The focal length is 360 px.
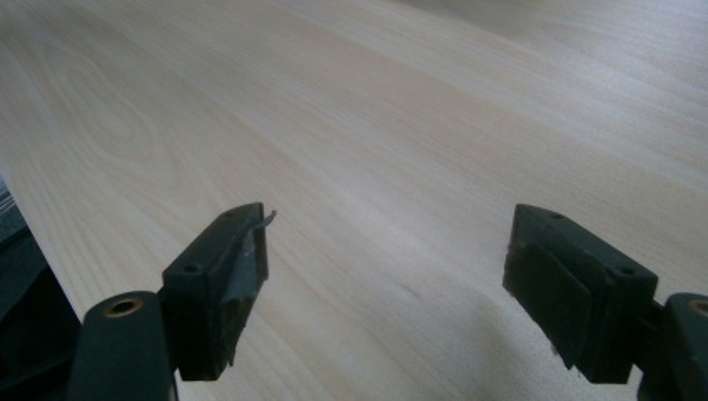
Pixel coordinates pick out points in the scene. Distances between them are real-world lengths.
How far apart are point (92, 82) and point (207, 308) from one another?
238 mm

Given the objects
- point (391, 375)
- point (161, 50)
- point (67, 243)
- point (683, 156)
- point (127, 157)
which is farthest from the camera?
point (161, 50)

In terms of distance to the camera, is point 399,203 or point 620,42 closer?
point 399,203

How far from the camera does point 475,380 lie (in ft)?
0.378

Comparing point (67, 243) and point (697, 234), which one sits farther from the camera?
point (67, 243)

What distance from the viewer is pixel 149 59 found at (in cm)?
23.5

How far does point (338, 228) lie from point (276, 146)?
0.057 metres

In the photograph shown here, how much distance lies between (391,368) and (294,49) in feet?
0.597

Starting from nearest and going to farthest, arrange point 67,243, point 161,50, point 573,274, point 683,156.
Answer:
point 573,274, point 683,156, point 67,243, point 161,50

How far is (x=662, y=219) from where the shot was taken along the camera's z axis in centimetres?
13.2

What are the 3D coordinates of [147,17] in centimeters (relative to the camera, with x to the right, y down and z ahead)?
(-15.0, -13.4, 26.3)

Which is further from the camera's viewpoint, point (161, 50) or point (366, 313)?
point (161, 50)

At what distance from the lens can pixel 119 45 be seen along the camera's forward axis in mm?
250

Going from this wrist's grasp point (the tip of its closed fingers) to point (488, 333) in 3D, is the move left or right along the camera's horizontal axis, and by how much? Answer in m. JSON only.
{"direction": "right", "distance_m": 0.037}

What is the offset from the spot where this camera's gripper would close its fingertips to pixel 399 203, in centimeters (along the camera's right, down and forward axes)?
(1.1, -0.5, 4.0)

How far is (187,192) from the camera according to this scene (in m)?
0.172

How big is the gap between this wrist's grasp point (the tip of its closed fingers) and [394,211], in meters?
0.039

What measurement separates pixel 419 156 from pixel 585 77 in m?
0.090

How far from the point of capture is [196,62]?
0.225m

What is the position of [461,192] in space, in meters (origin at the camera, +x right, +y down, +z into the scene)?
(0.045, -0.003, 0.150)

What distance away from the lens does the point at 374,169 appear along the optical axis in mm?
163

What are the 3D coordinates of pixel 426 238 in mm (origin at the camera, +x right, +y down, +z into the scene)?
(29, 15, 142)

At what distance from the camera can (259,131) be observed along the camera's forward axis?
0.186 meters

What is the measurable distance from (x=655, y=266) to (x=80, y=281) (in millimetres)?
225

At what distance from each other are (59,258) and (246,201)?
8.9cm

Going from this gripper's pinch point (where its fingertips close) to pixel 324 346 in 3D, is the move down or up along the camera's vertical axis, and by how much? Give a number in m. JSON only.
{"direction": "down", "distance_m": 0.045}

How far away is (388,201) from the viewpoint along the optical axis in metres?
0.154
